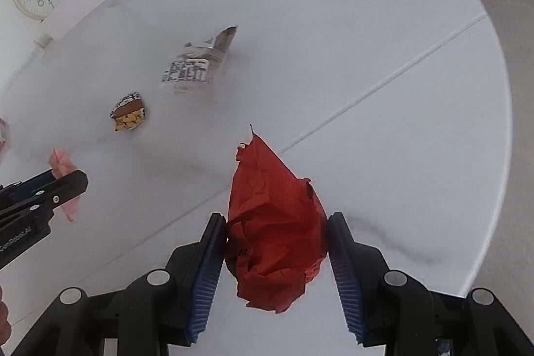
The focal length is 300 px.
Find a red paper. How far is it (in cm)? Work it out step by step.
Position in the image: (277, 247)
Endpoints: (228, 220), (324, 226)
Size in the image = √((324 - 228)² + (226 - 220)²) = 96 px
Real size ≈ 3.8 cm
Depth = focal length × real size / size in the image = 300 × 3.8 / 96 = 11.9 cm
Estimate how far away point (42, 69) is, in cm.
58.3
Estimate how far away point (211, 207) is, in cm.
26.5
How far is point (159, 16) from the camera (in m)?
0.46
